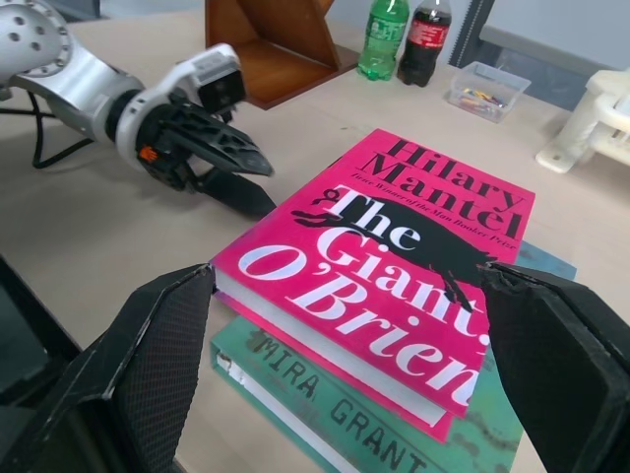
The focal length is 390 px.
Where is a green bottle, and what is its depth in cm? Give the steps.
Position in the image: (390, 14)
Edge pixels: (367, 34), (401, 43)
Span in pixels = √((401 - 367)² + (43 - 34)²) = 35 px
Real span ≈ 5.5 cm
Distance = focal length · real span / span in pixels = 390 · 5.5 / 35 = 61.3 cm
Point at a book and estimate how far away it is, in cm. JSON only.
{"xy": [357, 273], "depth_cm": 24.5}
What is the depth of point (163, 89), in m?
0.278
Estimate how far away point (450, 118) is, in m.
0.576
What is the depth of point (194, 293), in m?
0.089
